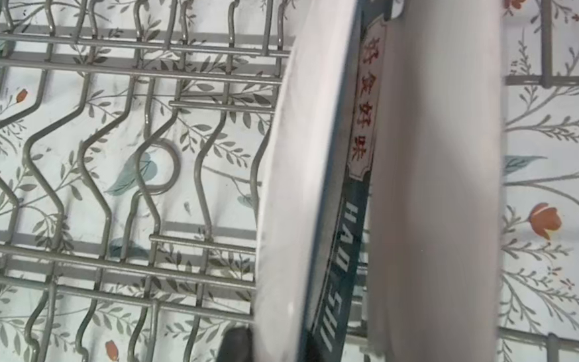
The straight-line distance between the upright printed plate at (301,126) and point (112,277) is 0.202 m.
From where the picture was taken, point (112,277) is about 0.250 m away.
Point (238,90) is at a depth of 0.248 m.
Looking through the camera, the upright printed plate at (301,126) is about 0.082 m away.
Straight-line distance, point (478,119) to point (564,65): 0.204 m.
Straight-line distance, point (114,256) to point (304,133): 0.200 m.
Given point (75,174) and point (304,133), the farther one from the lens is point (75,174).
